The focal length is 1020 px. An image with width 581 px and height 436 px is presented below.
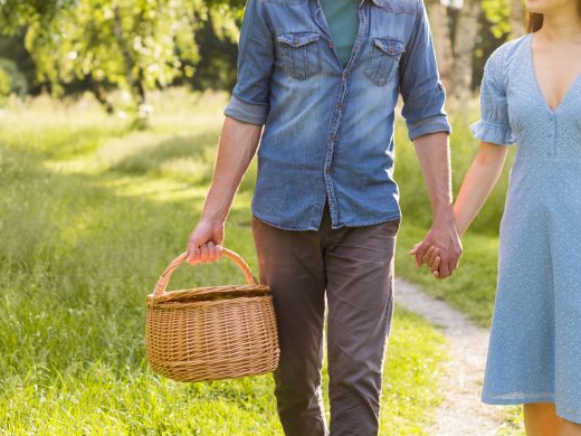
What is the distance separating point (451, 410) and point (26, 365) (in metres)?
2.39

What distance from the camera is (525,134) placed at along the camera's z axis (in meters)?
3.95

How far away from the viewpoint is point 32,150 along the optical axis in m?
19.7

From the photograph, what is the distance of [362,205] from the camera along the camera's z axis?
3.76 metres

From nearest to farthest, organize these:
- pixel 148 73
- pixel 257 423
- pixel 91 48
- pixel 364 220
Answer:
pixel 364 220
pixel 257 423
pixel 148 73
pixel 91 48

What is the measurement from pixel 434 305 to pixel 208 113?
20412 mm

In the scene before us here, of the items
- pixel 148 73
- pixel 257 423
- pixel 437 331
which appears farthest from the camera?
pixel 148 73

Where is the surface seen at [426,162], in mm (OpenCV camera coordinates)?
(524, -215, 3947)

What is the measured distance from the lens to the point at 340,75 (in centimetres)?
377

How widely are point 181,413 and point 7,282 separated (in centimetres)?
209

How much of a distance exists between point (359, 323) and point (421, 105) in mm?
877

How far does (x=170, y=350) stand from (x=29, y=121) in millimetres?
20484

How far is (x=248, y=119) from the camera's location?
387 centimetres

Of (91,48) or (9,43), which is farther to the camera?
(9,43)

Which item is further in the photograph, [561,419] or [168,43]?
[168,43]

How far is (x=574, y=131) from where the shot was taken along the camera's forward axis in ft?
12.5

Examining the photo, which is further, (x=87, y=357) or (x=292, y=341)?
(x=87, y=357)

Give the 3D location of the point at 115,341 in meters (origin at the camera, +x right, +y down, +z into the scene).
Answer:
(-1.03, 0.72, 5.97)

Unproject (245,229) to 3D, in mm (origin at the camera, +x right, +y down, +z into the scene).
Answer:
(-542, 137, 12137)

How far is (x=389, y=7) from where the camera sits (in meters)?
3.80

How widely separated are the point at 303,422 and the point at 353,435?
0.38 metres

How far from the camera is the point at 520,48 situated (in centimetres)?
411

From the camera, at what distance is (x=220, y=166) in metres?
3.88
